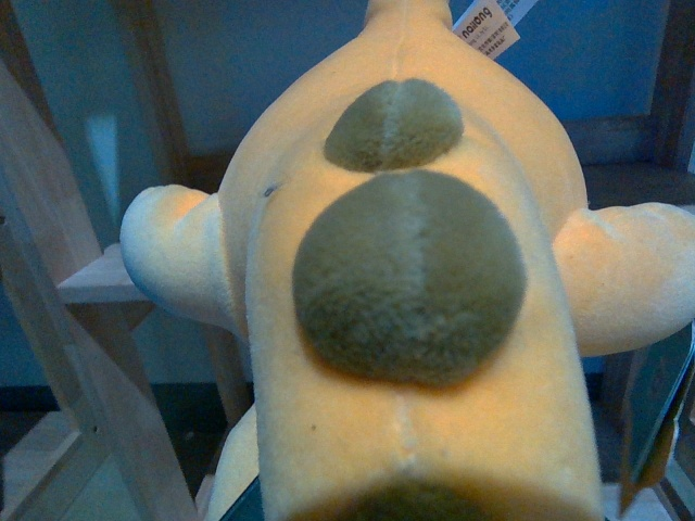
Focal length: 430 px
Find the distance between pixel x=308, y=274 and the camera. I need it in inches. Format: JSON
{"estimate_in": 2}
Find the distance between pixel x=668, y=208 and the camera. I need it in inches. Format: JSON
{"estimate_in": 4}
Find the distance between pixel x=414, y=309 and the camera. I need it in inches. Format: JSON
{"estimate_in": 2}
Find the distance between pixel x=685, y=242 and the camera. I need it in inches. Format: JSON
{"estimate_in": 4}
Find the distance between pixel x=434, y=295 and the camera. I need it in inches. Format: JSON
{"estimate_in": 2}
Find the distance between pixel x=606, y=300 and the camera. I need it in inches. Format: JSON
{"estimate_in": 4}
